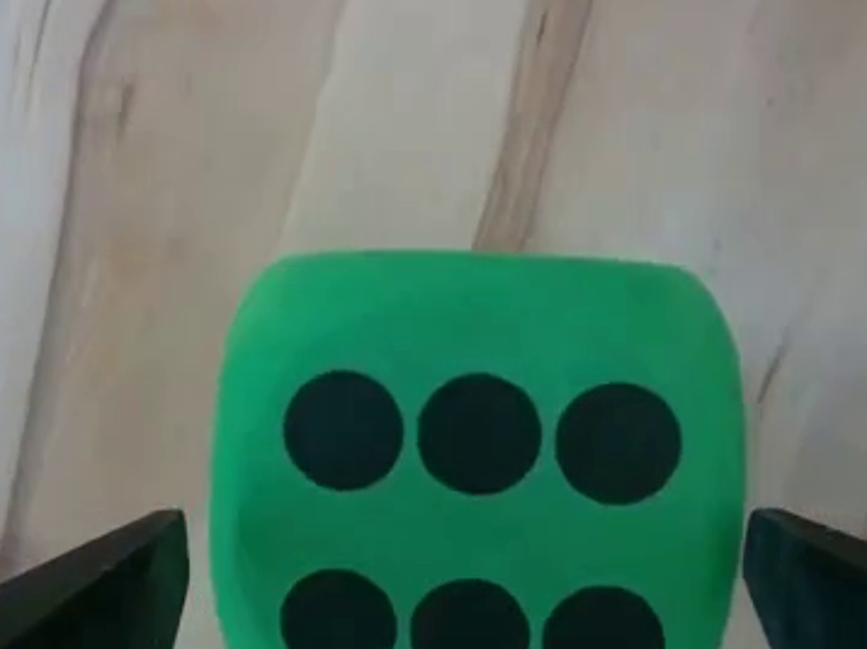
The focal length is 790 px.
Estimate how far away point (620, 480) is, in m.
0.107
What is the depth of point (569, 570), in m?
0.109
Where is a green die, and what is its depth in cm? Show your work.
Pixel: (472, 531)
Opposite edges: (212, 503), (744, 521)
Apparent size = √((744 - 212)² + (521 - 503)²) = 532 px
Actual size ≈ 7.5 cm
Distance from the camera = focal length · actual size / apparent size = 790 · 7.5 / 532 = 11.1 cm
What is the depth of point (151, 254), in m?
0.191
